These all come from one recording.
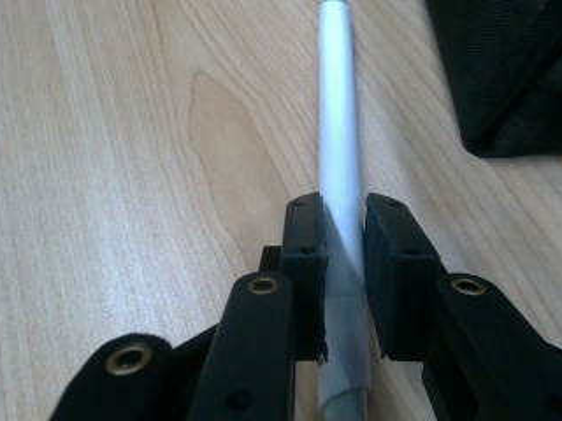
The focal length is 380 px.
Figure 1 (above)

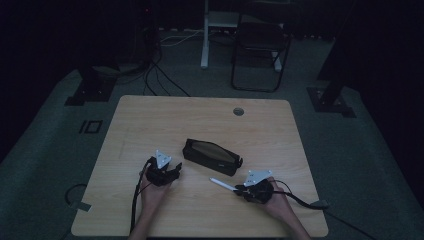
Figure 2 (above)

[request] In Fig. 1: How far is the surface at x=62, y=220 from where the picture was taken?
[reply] About 12.2 centimetres from the camera.
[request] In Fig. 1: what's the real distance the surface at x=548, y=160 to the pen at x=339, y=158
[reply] I'd say 7.7 centimetres.
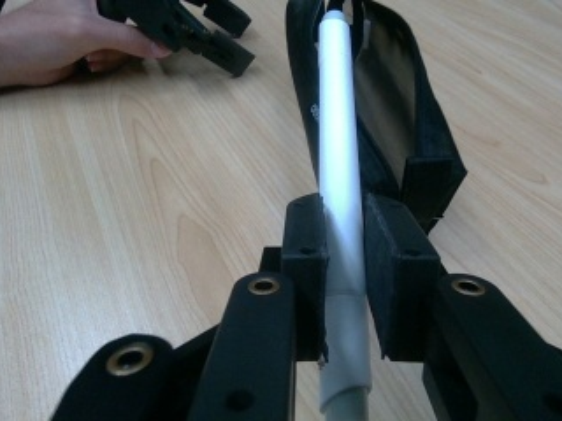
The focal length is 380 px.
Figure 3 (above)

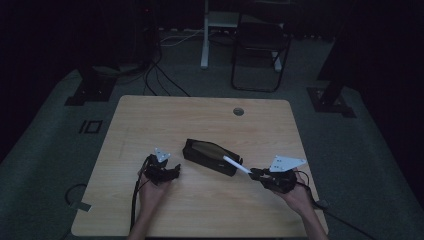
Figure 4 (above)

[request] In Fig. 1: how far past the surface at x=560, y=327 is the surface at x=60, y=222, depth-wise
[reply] Roughly 2.3 centimetres farther from the camera.
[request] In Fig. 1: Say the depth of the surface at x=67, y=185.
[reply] Estimated at 12.7 centimetres.
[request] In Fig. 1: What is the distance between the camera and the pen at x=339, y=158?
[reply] I'd say 10.0 centimetres.
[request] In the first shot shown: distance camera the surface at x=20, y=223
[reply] I'd say 12.2 centimetres.
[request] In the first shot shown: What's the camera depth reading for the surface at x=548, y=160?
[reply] That's 12.1 centimetres.
